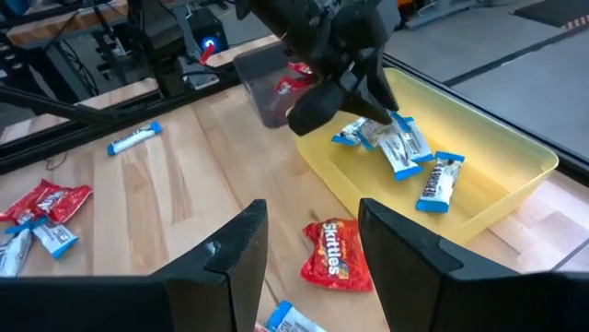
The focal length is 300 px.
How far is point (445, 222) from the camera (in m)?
0.33
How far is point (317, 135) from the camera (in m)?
0.46
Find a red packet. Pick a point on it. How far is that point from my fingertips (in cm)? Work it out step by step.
Where the fingertips would meet: pixel (322, 215), depth ≈ 10.9 cm
Red packet: pixel (331, 251), depth ≈ 30.5 cm
Forward = object depth - fingertip depth = 30.5 - 10.9 = 19.6 cm
Right of the fingertips ≈ 2.9 cm
Down from the fingertips ≈ 7.0 cm
Total distance = √(forward² + right² + down²) = √(19.6² + 2.9² + 7.0²) = 21.0 cm
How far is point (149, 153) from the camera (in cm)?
49.6
